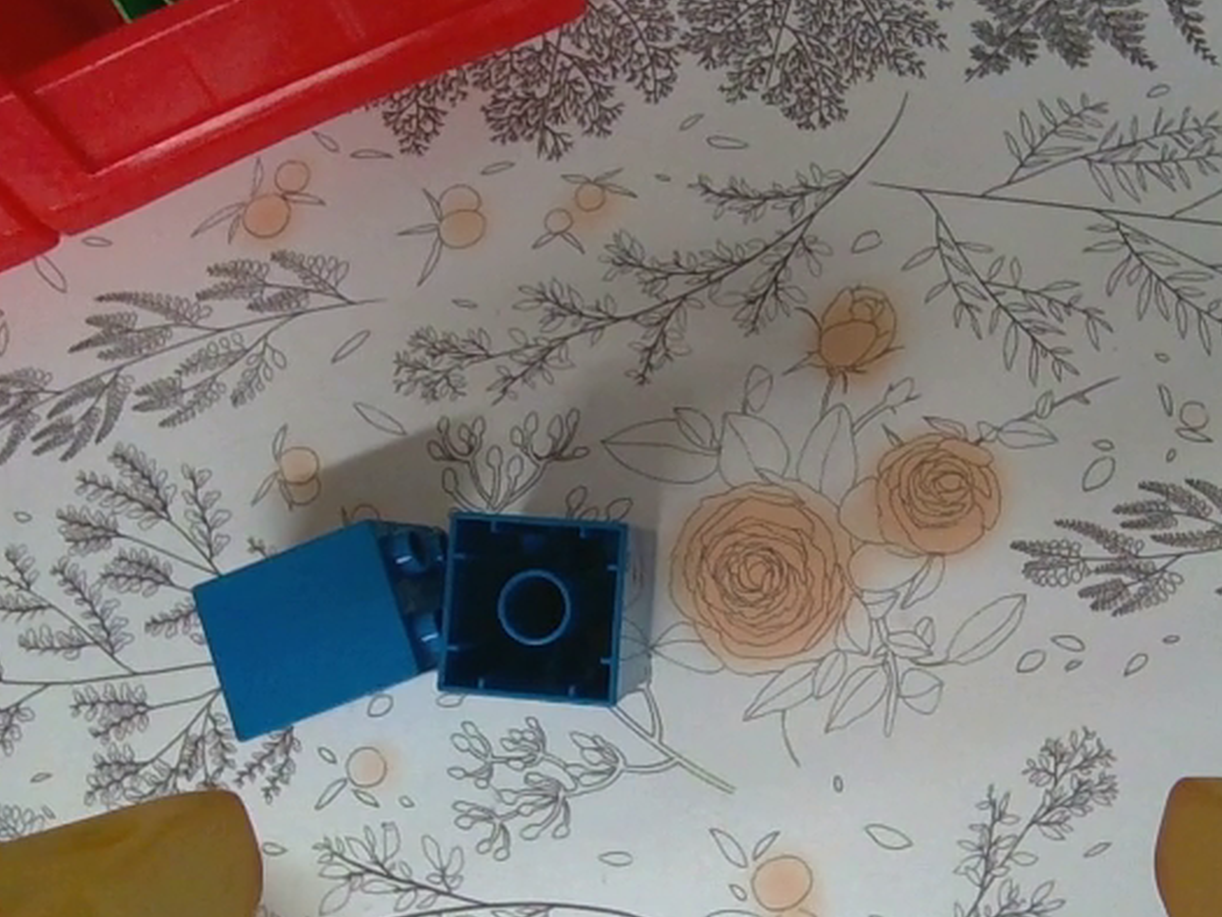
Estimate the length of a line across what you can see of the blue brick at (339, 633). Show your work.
Real size ≈ 3.1 cm
Endpoints: (305, 545), (363, 694)
Apparent size = √((363 − 305)² + (694 − 545)²) = 160 px
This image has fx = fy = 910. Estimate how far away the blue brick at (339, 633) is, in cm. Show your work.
Distance from the camera = focal length × real size / apparent size = 910 × 3.1 / 160 = 17.6 cm
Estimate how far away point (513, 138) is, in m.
0.210
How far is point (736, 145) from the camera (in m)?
0.205
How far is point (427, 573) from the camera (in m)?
0.185
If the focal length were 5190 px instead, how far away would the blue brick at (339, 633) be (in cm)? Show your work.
Distance from the camera = focal length × real size / apparent size = 5190 × 3.1 / 160 = 100.6 cm
